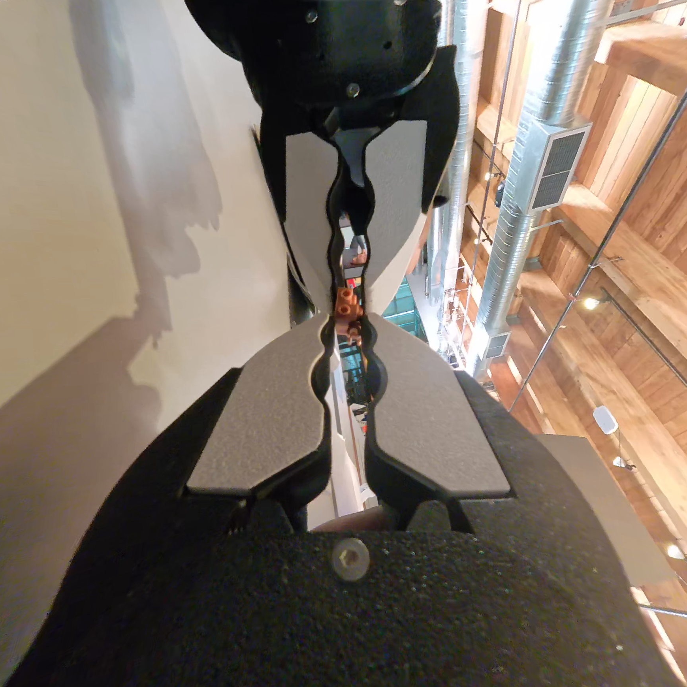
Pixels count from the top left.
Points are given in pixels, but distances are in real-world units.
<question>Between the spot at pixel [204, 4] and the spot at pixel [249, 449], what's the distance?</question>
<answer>About 265 mm.</answer>
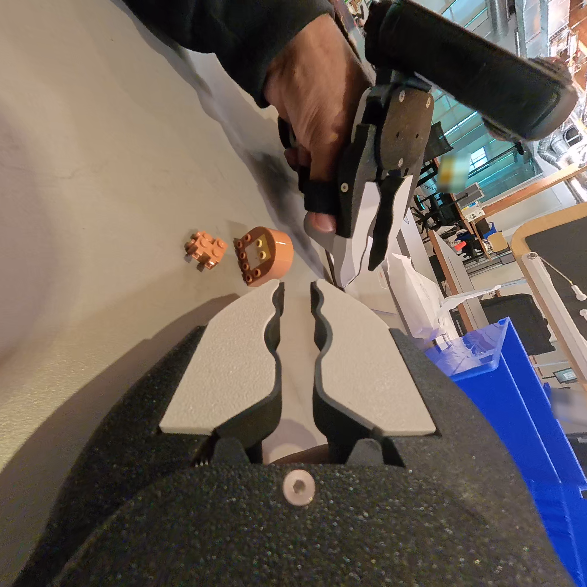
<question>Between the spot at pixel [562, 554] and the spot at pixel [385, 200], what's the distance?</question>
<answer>About 353 mm.</answer>
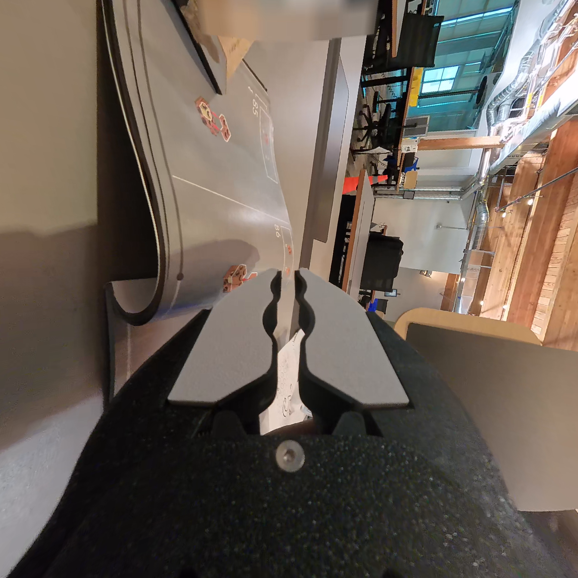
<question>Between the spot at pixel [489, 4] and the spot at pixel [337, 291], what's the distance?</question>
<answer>About 8143 mm.</answer>
